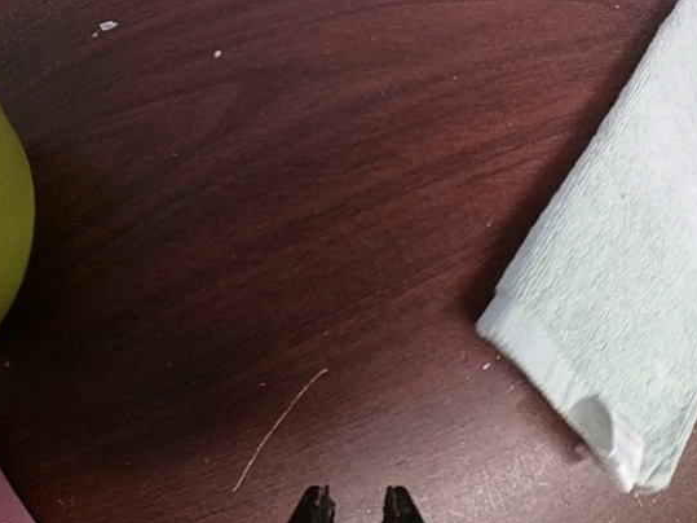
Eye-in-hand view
The surface at (100, 241) is how far from the camera? [m] Reply in plain English.
The estimated depth of the surface at (100, 241) from the camera is 0.138 m.
Given the surface at (124, 65) and the surface at (66, 453), return the one farther from the camera. Reply in plain English.
Ranking the surface at (124, 65) and the surface at (66, 453) by depth, the farther comes out as the surface at (124, 65).
What's the depth to the surface at (329, 294)? [m] Reply in plain English.
The surface at (329, 294) lies at roughly 0.145 m from the camera.
Say the depth of the surface at (426, 492). [m] Reply in plain English.
Measured from the camera, the surface at (426, 492) is 0.140 m away.
Estimate the camera's range to the surface at (591, 117). [m] Reply in plain English.
Along the camera's viewing axis, the surface at (591, 117) is 0.168 m out.
